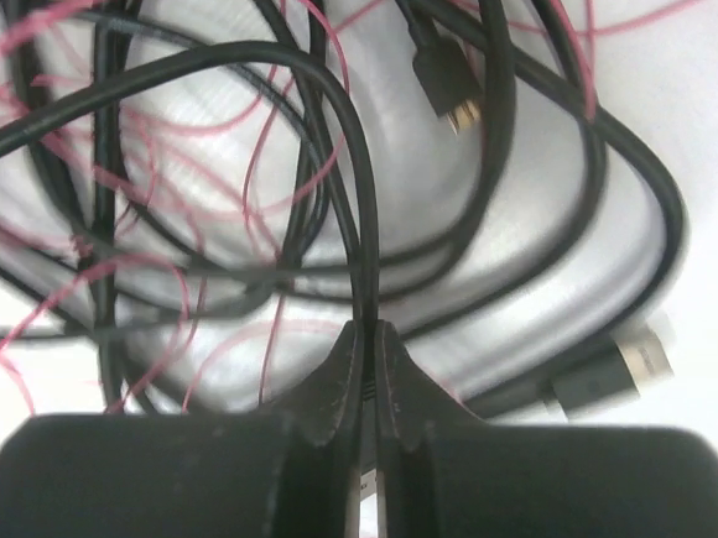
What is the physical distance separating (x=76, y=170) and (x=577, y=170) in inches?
6.87

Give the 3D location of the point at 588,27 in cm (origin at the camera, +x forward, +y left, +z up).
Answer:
(14.6, -7.0, 7.3)

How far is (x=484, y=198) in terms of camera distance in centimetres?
15.5

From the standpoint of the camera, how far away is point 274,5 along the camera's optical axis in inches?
5.86

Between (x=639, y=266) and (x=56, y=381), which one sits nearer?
(x=639, y=266)

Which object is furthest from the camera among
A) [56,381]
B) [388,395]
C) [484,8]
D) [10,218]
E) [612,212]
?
[56,381]

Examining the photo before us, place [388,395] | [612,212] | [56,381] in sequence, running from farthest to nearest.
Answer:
[56,381]
[612,212]
[388,395]

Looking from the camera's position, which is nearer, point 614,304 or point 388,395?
point 388,395

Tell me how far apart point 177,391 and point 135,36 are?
131 millimetres

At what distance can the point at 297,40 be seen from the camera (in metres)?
0.156

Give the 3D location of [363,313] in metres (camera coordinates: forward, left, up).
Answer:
(0.153, -0.001, -0.014)

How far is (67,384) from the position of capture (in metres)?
0.206

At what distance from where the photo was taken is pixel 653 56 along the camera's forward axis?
14.6cm

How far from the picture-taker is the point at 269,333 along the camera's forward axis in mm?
188

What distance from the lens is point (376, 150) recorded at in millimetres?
164

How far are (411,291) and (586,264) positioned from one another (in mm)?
62

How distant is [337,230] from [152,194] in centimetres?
6.8

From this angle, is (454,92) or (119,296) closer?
(454,92)

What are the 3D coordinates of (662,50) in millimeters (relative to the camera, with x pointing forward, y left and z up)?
(146, -93, 67)

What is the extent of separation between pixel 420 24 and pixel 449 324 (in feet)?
0.323

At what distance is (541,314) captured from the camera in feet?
0.571

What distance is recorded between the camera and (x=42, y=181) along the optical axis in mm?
170

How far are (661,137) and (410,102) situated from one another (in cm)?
8.2
